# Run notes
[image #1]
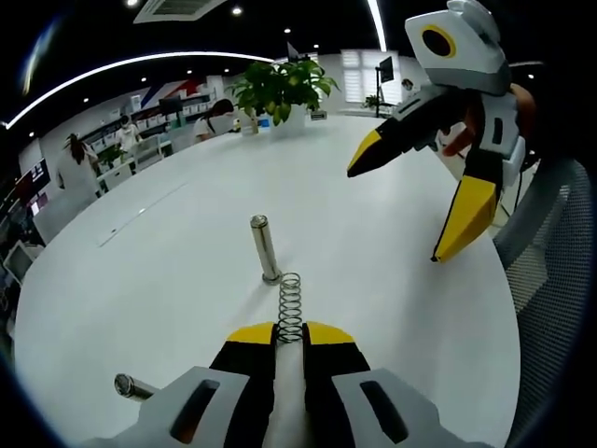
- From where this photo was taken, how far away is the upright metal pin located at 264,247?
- 13.2 cm
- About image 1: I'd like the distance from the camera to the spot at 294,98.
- 58.6 cm
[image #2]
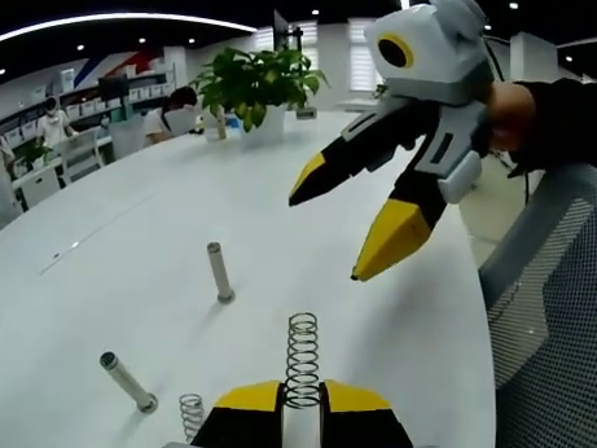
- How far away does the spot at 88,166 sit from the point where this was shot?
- 225.6 cm
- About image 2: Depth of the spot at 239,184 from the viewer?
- 51.6 cm
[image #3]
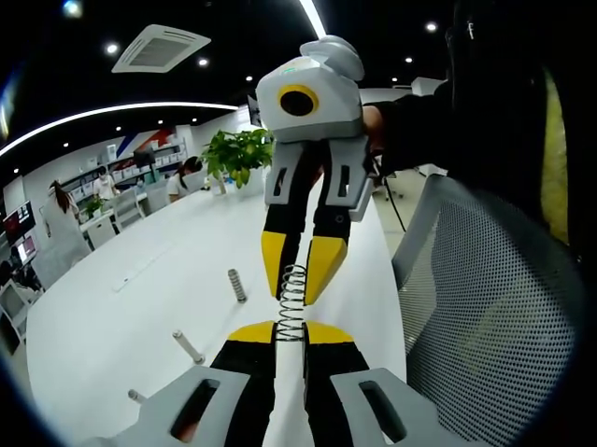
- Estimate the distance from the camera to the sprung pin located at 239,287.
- 27.1 cm
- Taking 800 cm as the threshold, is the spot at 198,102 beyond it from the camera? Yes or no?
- no
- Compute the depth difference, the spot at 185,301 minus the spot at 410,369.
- 11.9 cm
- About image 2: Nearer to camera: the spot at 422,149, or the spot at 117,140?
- the spot at 422,149
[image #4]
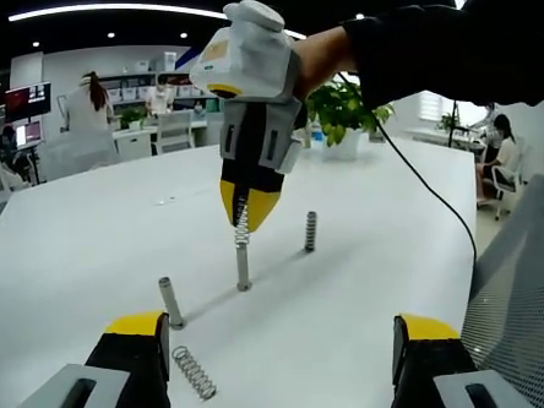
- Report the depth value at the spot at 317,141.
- 141.1 cm
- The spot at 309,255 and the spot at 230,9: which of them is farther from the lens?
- the spot at 309,255
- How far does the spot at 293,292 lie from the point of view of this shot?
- 28.4 cm
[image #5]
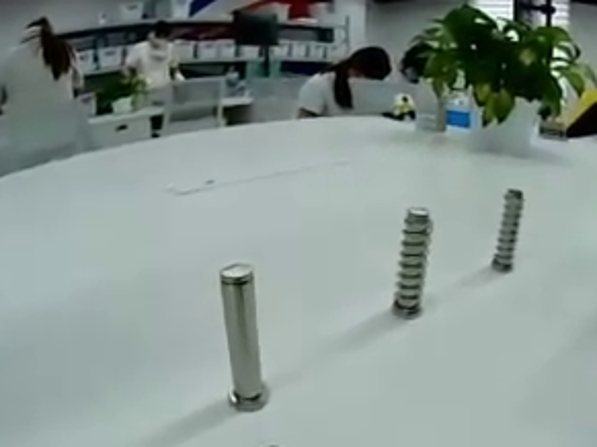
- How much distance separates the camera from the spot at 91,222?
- 41.7 cm
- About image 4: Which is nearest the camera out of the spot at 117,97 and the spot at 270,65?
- the spot at 270,65
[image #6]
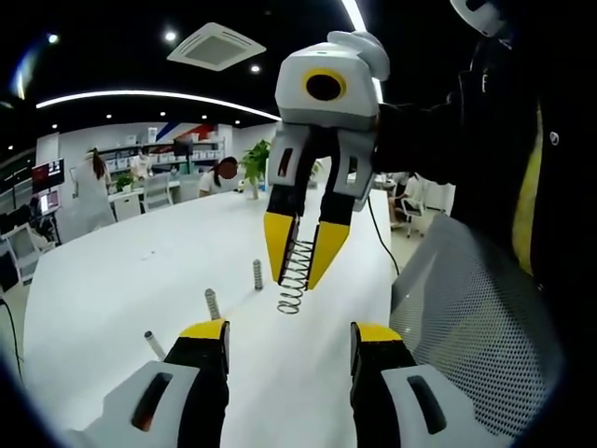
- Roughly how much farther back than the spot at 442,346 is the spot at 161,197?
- 241.5 cm
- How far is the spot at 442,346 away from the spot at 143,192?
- 331.4 cm
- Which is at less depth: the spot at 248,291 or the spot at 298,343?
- the spot at 298,343
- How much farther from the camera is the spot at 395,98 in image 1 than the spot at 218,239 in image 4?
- 298.4 cm
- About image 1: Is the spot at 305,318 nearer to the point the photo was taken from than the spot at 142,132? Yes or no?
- yes
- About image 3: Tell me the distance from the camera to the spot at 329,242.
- 12.5 cm
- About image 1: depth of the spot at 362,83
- 376.7 cm
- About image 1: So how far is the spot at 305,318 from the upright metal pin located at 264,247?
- 5.7 cm
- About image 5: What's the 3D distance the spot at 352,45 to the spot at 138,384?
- 730.1 cm
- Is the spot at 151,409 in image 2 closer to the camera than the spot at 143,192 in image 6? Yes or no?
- yes
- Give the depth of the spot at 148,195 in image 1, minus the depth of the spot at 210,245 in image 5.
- 5.0 cm
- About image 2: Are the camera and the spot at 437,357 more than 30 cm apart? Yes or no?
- no
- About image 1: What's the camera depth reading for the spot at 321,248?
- 18.4 cm
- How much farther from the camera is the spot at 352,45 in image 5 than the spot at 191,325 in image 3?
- 651.6 cm
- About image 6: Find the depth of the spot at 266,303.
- 31.3 cm
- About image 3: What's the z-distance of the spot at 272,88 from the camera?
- 10.9 cm
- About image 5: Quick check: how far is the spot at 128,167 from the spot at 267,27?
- 392.0 cm
